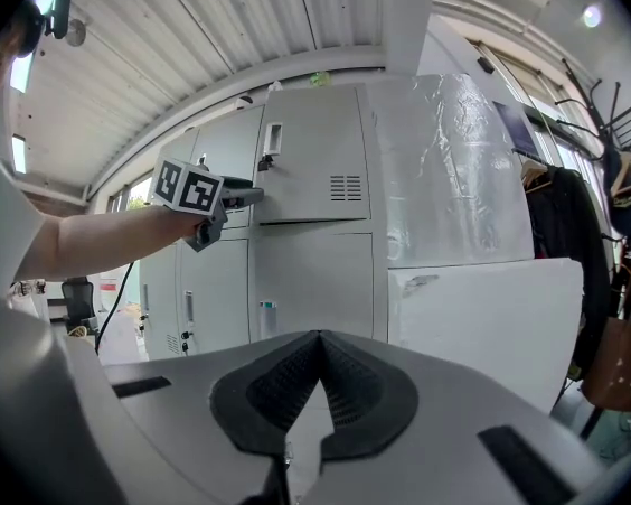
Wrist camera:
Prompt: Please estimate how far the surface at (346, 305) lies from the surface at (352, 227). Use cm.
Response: 16.2cm.

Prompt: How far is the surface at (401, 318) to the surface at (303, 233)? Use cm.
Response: 25.2cm.

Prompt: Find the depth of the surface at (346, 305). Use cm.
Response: 33.8cm.

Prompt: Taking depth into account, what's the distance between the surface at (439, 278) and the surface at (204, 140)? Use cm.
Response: 77.6cm.

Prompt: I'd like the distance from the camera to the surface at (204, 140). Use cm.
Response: 47.9cm.

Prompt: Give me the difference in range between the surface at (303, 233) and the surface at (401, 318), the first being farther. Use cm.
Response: 14.7cm.

